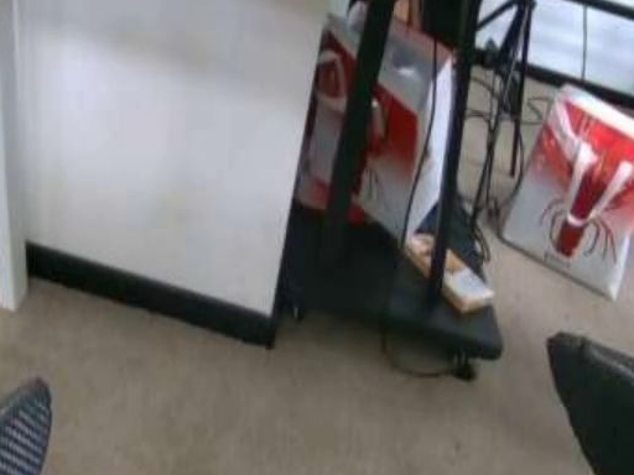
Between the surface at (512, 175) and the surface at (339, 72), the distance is 1064 mm.
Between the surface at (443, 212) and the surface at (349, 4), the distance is 446 mm.
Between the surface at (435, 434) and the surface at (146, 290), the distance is 510 mm.
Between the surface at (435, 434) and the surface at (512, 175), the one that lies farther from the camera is the surface at (512, 175).
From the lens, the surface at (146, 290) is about 989 mm away.
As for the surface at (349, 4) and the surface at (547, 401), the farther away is the surface at (349, 4).
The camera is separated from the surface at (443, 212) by 1075 mm.
